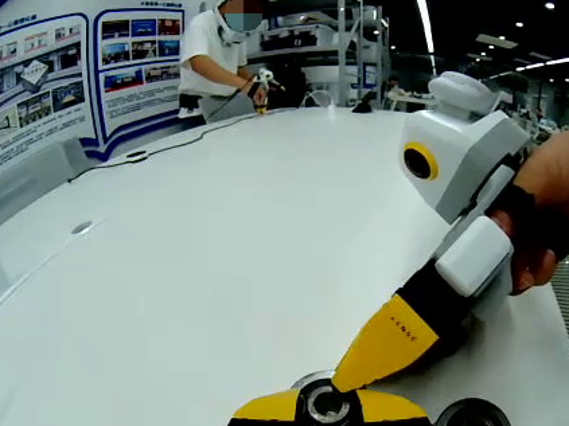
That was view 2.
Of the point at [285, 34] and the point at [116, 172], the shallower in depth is the point at [116, 172].
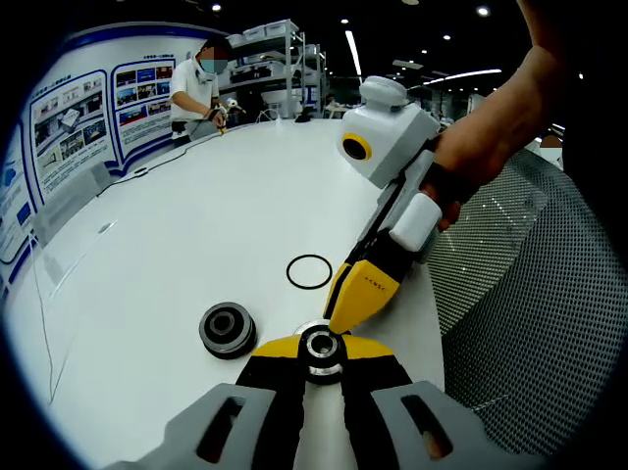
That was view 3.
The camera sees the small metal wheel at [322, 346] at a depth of 12.2 cm.
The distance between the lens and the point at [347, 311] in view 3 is 11.9 cm.
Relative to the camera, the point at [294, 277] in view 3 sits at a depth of 19.2 cm.
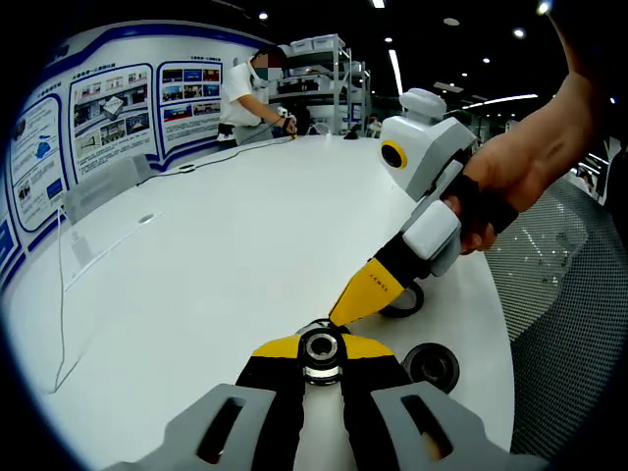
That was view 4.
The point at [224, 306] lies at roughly 16.7 cm from the camera.
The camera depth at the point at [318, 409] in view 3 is 10.0 cm.
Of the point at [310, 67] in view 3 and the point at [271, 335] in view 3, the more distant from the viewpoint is the point at [310, 67] in view 3.
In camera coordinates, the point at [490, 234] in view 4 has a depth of 13.0 cm.
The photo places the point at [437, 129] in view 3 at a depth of 12.9 cm.
